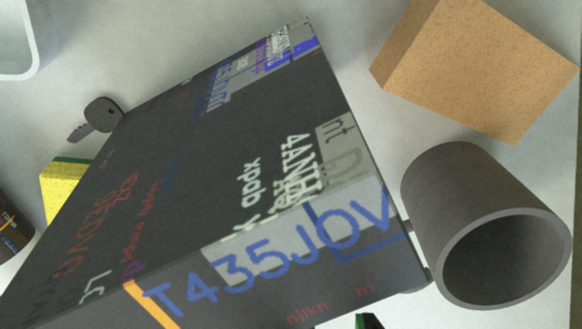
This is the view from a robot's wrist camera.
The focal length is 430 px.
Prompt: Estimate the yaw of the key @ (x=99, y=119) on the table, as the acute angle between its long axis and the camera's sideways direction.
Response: 32 degrees

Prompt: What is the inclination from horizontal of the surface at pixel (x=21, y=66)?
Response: 90 degrees

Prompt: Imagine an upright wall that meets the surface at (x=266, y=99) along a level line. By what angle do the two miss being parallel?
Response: 0 degrees

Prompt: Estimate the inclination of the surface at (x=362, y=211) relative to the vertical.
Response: 90 degrees

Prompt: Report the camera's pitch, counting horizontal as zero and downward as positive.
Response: 60 degrees

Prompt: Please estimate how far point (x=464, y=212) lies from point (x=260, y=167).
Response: 16.3cm

